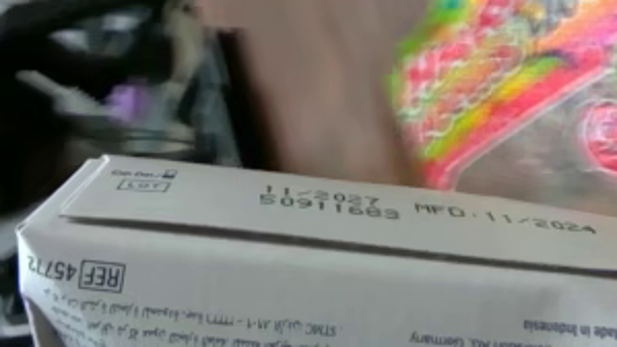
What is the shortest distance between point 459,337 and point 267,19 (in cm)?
39.0

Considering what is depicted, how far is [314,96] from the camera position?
0.387m

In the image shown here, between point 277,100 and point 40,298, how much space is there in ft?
1.203

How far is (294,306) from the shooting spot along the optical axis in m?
0.068

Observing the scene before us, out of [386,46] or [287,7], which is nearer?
[386,46]

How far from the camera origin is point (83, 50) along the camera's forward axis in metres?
0.314

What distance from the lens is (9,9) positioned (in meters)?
0.296

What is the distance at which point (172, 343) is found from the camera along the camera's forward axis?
7.0 centimetres

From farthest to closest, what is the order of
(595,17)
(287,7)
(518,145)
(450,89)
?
(287,7)
(450,89)
(518,145)
(595,17)

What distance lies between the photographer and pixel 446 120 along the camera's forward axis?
0.224 m

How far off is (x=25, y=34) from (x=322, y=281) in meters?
0.267

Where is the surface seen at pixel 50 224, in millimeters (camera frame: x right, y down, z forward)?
(-27, 5, 73)

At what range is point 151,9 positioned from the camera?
30.9 centimetres

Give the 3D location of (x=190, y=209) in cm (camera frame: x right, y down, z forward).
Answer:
(-1.3, 0.4, 7.6)

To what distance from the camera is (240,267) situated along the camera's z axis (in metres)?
0.069

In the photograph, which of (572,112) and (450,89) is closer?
(572,112)

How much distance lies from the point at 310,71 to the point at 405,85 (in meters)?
0.138

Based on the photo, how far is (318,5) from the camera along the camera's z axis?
1.228 ft

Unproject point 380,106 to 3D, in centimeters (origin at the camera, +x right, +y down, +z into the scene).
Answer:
(3.6, -3.3, 32.8)

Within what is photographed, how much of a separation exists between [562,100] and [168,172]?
13.2cm

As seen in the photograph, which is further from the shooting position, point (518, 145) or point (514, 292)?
point (518, 145)

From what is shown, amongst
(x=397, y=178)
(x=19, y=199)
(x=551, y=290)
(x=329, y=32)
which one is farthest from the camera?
(x=329, y=32)
